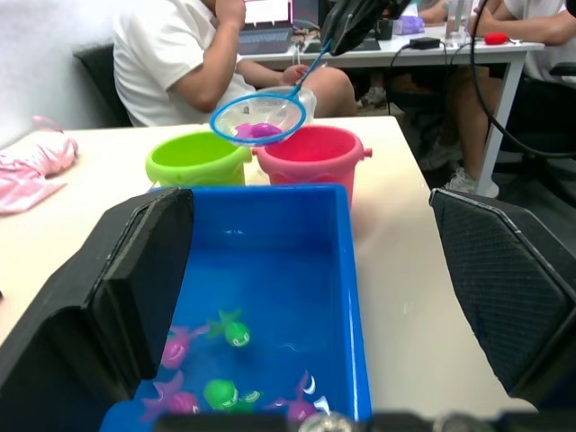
Judging by eye, pixel x=490, y=166 is 141.7cm from the camera.
The z-distance from the camera to pixel x=45, y=71 is 86.3cm.
The distance between the lens and pixel x=145, y=100 is 96.2cm.
The depth of pixel x=186, y=59 minus the depth of pixel x=242, y=328 comes out to 60.6cm.
